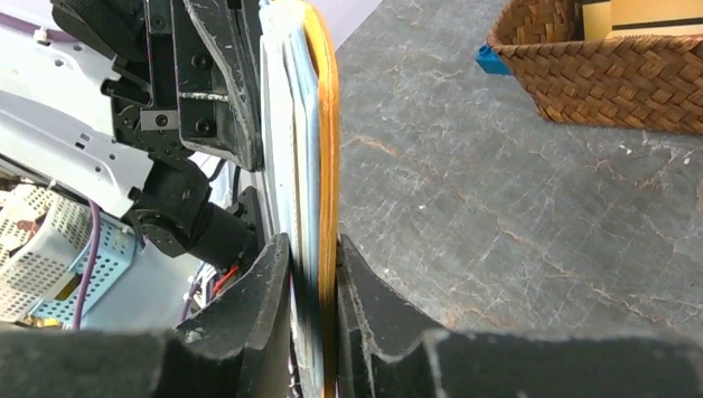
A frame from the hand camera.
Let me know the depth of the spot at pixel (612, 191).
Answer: 0.293 meters
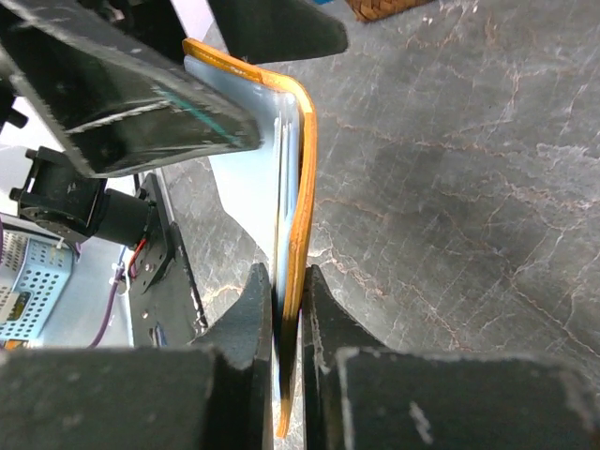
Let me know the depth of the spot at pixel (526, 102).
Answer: 0.195 meters
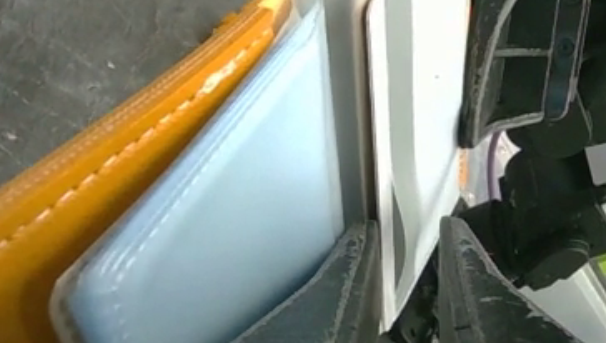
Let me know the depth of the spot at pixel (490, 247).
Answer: 0.496 meters
